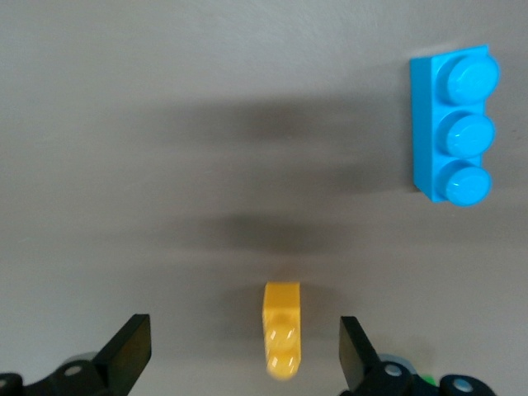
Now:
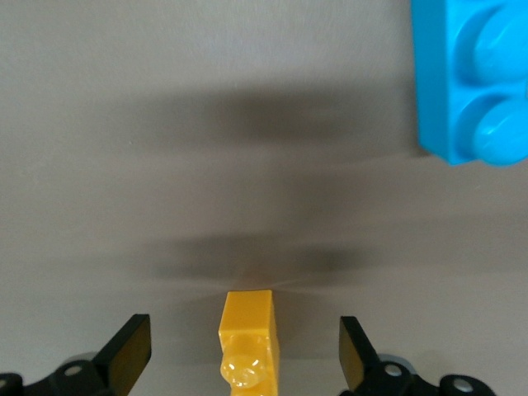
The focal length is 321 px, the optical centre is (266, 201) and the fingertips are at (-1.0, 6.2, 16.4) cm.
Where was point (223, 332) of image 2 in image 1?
[265, 309]
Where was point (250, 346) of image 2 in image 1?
[286, 321]
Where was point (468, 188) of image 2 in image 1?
[446, 216]
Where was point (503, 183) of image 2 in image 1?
[471, 214]
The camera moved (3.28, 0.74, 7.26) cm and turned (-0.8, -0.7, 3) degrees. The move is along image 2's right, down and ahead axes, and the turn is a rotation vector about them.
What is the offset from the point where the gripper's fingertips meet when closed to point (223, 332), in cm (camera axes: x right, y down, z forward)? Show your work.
Same point in image 1: (265, 309)
Lens distortion: small
Without the rotation = (265, 309) rotated by (0.8, 0.7, -3) degrees = (274, 304)
Shift in x = 274 − 223 = 51 px
Pixels from centre = 274 − 266 = 8 px
Depth = (focal length × move right − pixels from centre × move ahead) ÷ shift = (321 × 3.28 − 8 × 7.26) ÷ 51 = (1052.88 − 58.08) ÷ 51 = 994.8 ÷ 51 = 19.5 cm
Right of the camera = (x − centre x) × depth ÷ focal length = (223 − 266) × 19.5 ÷ 321 = -2.6 cm
Down from the camera = (y − centre y) × depth ÷ focal length = (332 − 201) × 19.5 ÷ 321 = 8.0 cm
From the fingertips = (right, down, depth) − fingertips = (-2.6, 8.0, 19.5) − (-1.0, 6.2, 16.4) = (-1.6, 1.8, 3.1) cm
Would closing now pinch that exact spot? no
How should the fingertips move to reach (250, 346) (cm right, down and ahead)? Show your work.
Same point in image 1: (286, 321)
Lens distortion: small
Without the rotation = (286, 321) rotated by (0.8, 0.7, -3) degrees = (296, 315)
Shift in x = 296 − 250 = 46 px
Pixels from centre = 296 − 266 = 30 px
Depth = (focal length × move right − pixels from centre × move ahead) ÷ shift = (321 × 3.28 − 30 × 7.26) ÷ 46 = (1052.88 − 217.8) ÷ 46 = 835.08 ÷ 46 = 18.2 cm
Right of the camera = (x − centre x) × depth ÷ focal length = (250 − 266) × 18.2 ÷ 321 = -0.9 cm
Down from the camera = (y − centre y) × depth ÷ focal length = (346 − 201) × 18.2 ÷ 321 = 8.2 cm
From the fingertips = (right, down, depth) − fingertips = (-0.9, 8.2, 18.2) − (-1.0, 6.2, 16.4) = (0.1, 2.0, 1.8) cm
Would closing now pinch that exact spot? no
